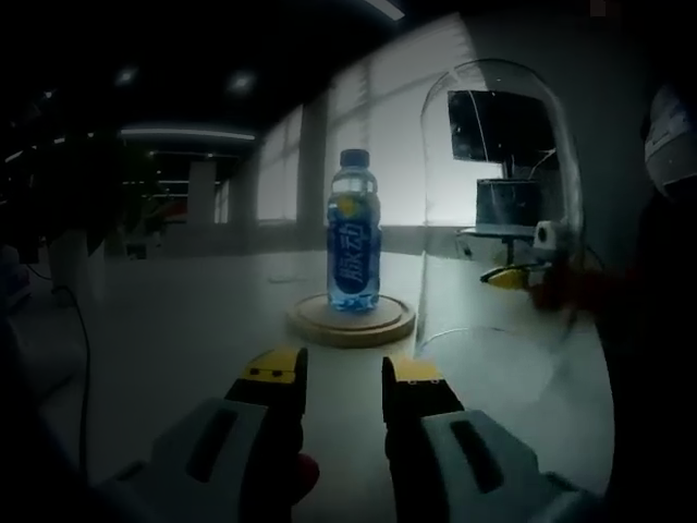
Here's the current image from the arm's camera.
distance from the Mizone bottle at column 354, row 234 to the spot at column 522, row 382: 24.9cm.
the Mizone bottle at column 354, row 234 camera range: 28.2cm.
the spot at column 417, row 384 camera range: 8.2cm.
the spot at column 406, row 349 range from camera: 24.0cm.
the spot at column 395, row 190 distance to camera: 171.0cm.
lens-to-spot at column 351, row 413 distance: 14.0cm.
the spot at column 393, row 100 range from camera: 160.6cm.
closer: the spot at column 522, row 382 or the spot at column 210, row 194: The spot at column 522, row 382.
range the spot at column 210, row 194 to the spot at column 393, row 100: 417.3cm.
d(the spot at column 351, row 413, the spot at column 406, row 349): 11.8cm.
